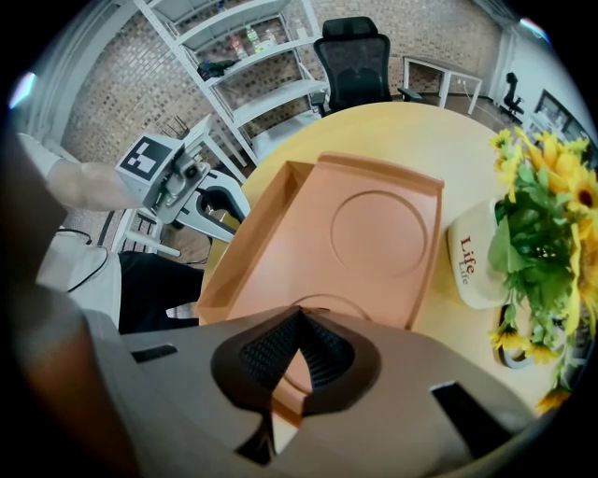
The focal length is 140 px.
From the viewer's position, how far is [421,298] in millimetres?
70

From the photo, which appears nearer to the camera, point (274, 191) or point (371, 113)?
point (274, 191)

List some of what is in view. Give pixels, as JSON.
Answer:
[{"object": "white flower pot", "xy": [476, 272]}]

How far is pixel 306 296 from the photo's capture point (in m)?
0.098

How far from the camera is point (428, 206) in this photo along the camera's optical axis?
92 mm

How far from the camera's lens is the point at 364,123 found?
25.2 cm

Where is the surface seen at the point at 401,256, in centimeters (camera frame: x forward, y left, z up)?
(8.5, -7.1, -1.4)

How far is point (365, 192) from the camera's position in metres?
0.115

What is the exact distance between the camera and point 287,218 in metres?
0.131

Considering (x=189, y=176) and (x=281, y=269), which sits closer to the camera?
(x=281, y=269)

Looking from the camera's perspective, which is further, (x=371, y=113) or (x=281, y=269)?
(x=371, y=113)

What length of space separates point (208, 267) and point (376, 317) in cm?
26.0

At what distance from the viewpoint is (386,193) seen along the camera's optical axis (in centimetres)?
10.8

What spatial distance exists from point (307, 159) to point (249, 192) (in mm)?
134

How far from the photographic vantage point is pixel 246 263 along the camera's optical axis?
0.176 metres

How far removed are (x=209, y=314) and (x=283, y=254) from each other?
127 millimetres

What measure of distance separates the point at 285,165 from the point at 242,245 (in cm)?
11.6

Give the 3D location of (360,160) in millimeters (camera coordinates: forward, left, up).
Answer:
(123, -60, 76)
